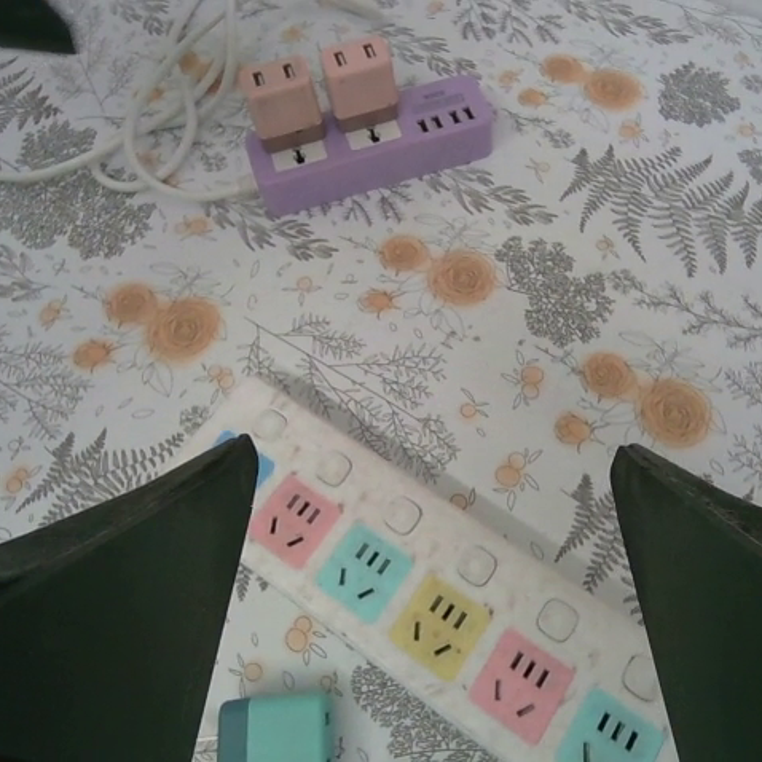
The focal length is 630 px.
1. With view-space z negative in front of the camera, would the teal block at [278, 727] or the purple strip at [405, 144] have a z of smaller magnitude? Answer the teal block at [278, 727] or the purple strip at [405, 144].
The teal block
2. If fog creeps into the image from the top edge, which of the white strip at [453, 587] or the teal block at [278, 727] is swallowed first?
The white strip
3. Copying the photo's arrangement of the purple strip at [405, 144] and the teal block at [278, 727] onto a shelf, which side would the teal block at [278, 727] occupy, left or right?
Left
4. Sweeping across the image from its left edge, which of the teal block at [278, 727] or the white strip at [453, 587] would the gripper draw level with first?
The teal block
5. To focus on the teal block at [278, 727] instead of the purple strip at [405, 144], should a photographer set the lens farther or nearer?
Nearer
